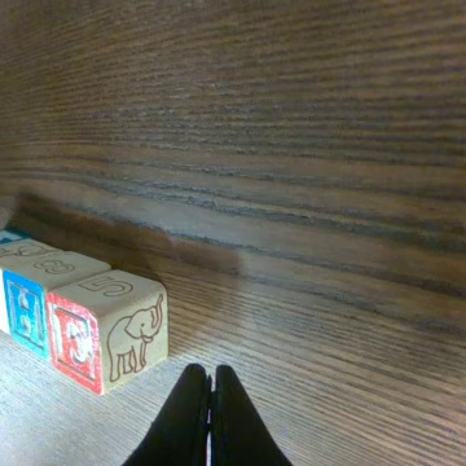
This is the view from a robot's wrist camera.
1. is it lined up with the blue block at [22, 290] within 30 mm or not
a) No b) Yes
a) No
